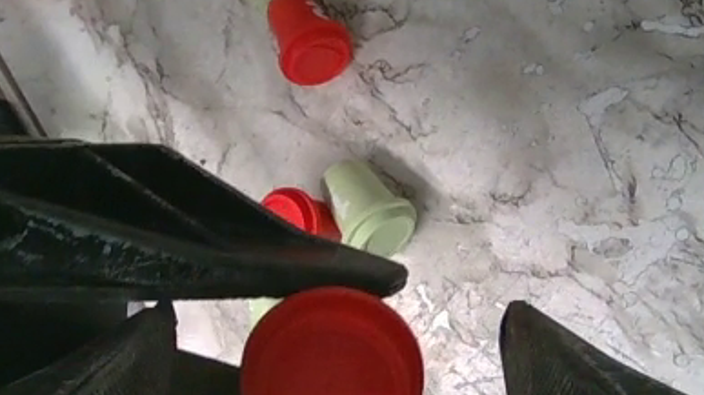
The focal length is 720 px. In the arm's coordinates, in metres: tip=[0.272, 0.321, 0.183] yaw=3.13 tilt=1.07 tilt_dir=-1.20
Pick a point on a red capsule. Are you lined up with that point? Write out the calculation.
Red capsule: at (331, 372)
Going straight down, the gripper lands at: (322, 325)
Gap right in the image ~ 0.007 m
Gap up in the image ~ -0.008 m
Image right, in the arm's axes = (cos(yaw), sin(yaw)) = (cos(3.13), sin(3.13)) = (-1.000, 0.012)
Image up, in the arm's axes = (-sin(yaw), cos(yaw)) = (-0.012, -1.000)
Move = gap right * image right + gap up * image up = 0.007 * (-1.000, 0.012) + (-0.008) * (-0.012, -1.000) = (-0.007, 0.008) m
Target = tip + move = (0.272, 0.321) + (-0.007, 0.008) = (0.265, 0.329) m
Length of the move = sqrt((-0.007)**2 + 0.008**2) = 0.011 m
Lined up (within 0.02 m)? 0.011 < 0.02, so yes
